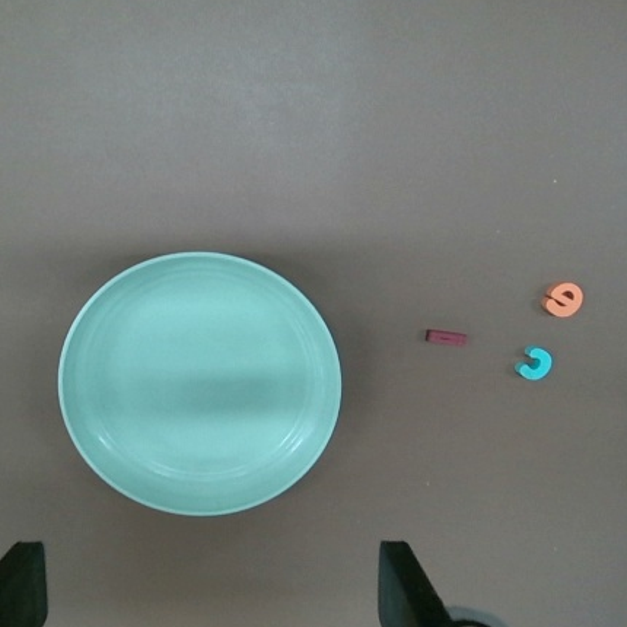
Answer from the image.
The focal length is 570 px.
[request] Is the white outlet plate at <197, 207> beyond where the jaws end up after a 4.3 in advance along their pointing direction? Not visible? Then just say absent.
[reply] absent
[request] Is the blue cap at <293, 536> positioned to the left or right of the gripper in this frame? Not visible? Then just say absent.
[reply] absent
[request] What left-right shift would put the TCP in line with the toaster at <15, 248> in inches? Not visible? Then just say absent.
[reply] absent
